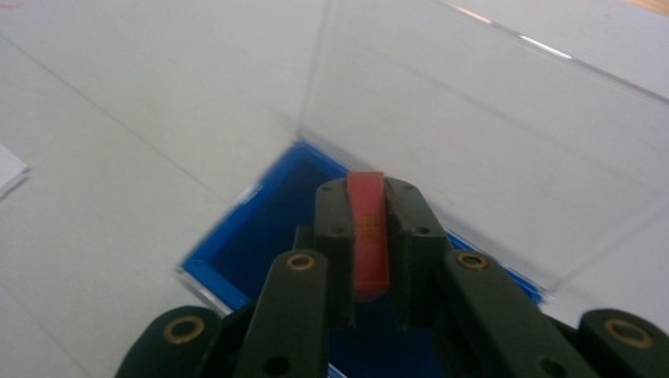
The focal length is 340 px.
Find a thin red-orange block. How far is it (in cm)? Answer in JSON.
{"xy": [365, 185], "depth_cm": 10.8}
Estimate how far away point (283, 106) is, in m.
0.207
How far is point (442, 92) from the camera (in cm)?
21.5
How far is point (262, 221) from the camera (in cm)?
15.7
